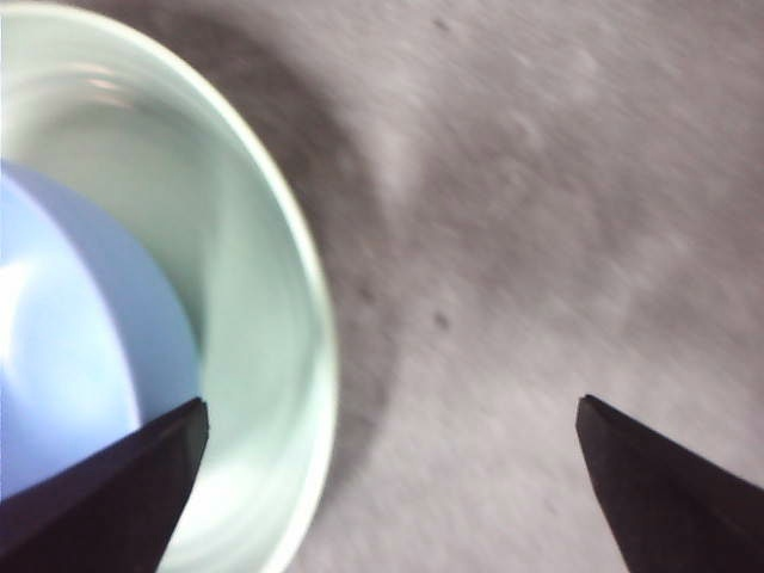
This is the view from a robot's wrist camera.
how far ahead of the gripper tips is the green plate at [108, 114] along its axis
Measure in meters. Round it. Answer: About 0.08 meters along the axis.
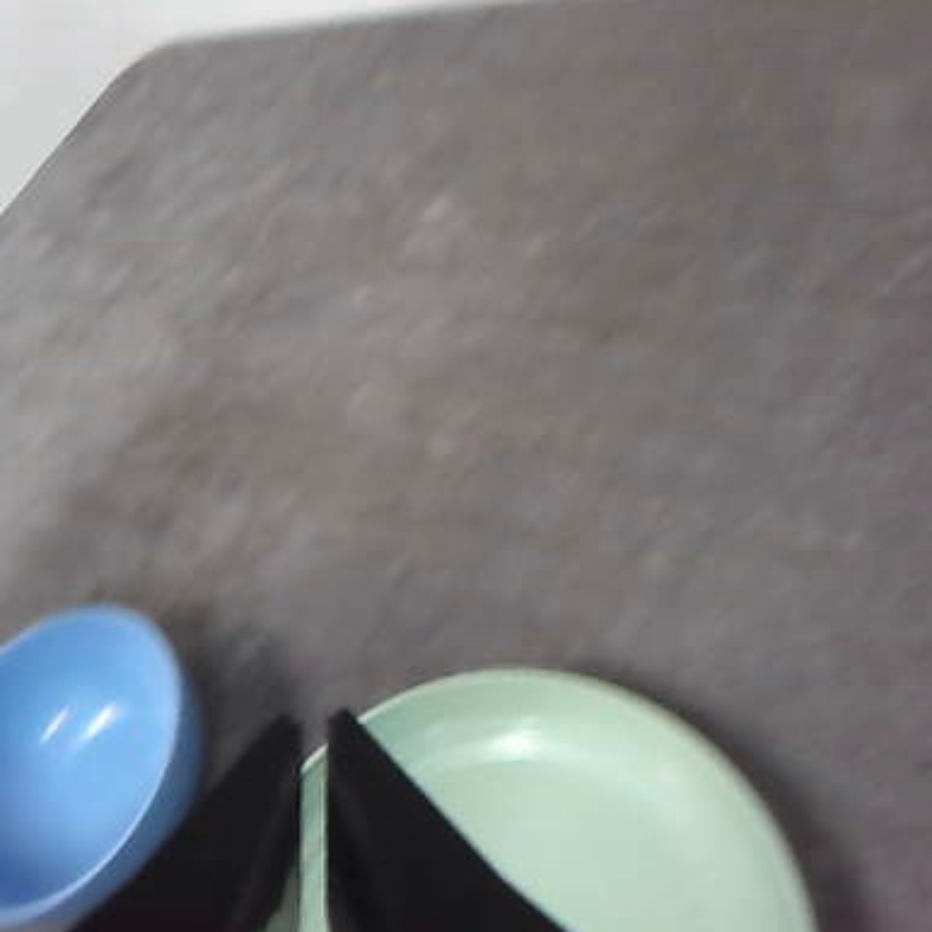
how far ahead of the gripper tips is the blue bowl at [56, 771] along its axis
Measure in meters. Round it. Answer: About 0.32 meters along the axis.
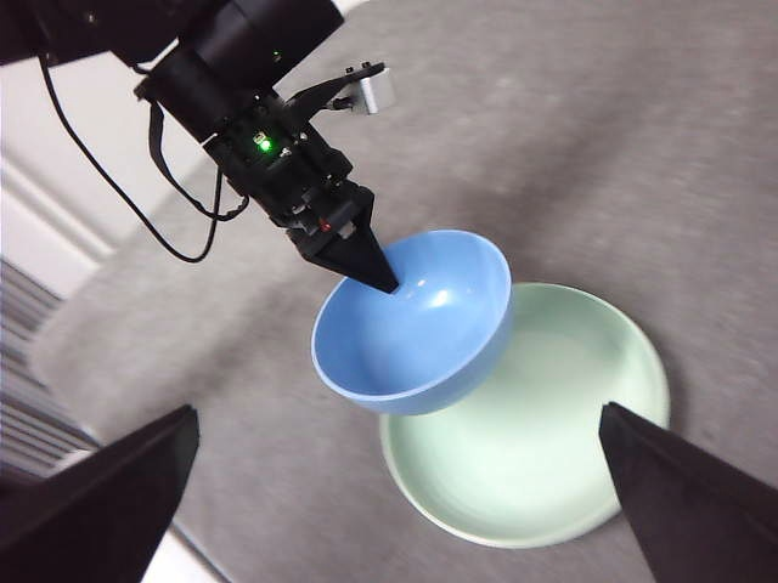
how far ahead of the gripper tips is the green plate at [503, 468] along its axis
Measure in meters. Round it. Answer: About 0.21 meters along the axis.
